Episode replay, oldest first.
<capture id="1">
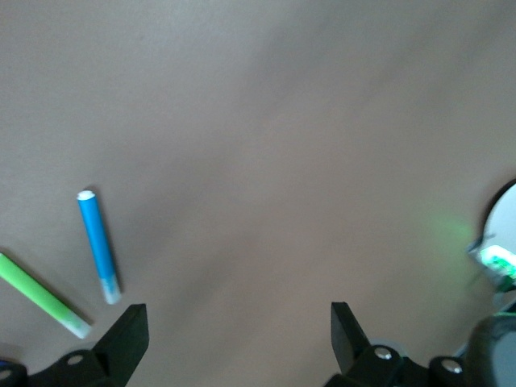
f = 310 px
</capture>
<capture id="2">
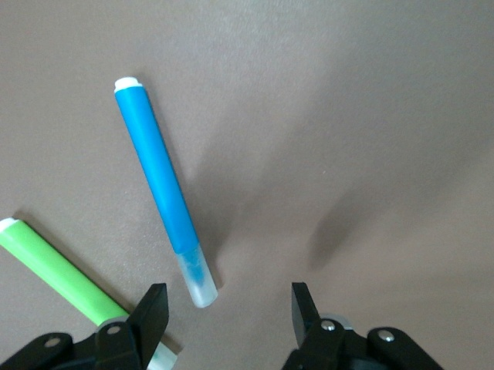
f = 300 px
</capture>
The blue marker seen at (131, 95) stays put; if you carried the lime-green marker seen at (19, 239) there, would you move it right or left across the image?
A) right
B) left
A)
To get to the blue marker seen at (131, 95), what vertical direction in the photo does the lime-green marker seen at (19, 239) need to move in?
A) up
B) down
A)
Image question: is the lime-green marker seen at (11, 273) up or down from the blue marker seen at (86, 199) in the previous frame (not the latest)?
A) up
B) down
B)
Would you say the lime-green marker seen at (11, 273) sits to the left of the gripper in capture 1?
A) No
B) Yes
B)
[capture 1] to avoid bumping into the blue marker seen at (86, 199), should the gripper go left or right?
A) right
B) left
A)
